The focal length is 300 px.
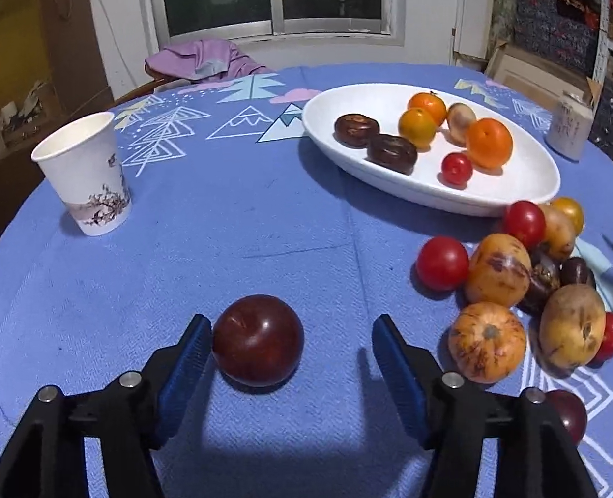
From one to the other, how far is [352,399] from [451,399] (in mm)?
65

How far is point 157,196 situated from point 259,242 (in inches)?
4.49

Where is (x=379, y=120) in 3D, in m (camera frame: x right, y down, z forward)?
(0.083, -0.142, 0.308)

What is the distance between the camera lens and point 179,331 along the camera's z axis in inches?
5.81

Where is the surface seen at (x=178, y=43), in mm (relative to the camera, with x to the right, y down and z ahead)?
(-586, -962, 1079)

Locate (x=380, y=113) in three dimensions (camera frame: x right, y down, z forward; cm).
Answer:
(8.7, -15.6, 31.8)

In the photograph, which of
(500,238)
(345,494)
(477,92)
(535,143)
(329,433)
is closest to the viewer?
(345,494)

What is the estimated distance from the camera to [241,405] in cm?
12.1

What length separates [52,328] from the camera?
0.452 feet

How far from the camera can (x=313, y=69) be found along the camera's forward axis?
47.1cm

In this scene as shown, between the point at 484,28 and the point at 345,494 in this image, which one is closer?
the point at 345,494

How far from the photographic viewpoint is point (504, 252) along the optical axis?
0.129 meters

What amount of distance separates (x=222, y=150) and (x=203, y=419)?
24.9cm

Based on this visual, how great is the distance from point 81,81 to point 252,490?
1300 mm

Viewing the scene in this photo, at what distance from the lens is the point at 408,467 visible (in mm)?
99

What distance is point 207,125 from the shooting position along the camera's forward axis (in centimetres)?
33.5

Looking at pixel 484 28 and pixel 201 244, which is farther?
pixel 484 28

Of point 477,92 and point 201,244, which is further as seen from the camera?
point 477,92

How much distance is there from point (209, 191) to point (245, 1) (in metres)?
1.342

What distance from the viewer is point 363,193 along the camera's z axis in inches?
8.88

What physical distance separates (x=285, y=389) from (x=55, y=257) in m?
0.206

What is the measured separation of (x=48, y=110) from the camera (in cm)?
70.2

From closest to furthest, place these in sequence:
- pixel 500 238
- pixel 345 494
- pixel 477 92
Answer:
pixel 345 494
pixel 500 238
pixel 477 92
